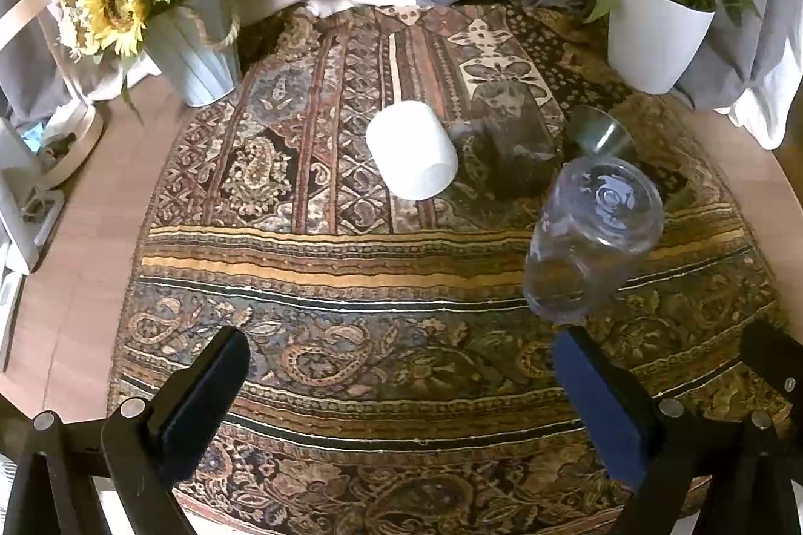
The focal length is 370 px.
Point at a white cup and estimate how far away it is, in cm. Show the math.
Position in the image: (412, 157)
Edges: (391, 105), (434, 196)
Apparent size = √((434 − 391)² + (196 − 105)²) = 101 px
True size ≈ 8.5 cm
Distance = focal length × true size ÷ apparent size = 370 × 8.5 ÷ 101 = 31.1 cm
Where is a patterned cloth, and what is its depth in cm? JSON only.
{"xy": [345, 273], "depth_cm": 29.3}
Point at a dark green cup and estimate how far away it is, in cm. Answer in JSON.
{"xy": [599, 134], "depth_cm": 29.0}
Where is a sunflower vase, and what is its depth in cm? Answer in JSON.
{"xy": [194, 55], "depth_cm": 37.5}
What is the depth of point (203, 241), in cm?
32.1
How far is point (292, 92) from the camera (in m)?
0.44
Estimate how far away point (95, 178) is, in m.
0.40
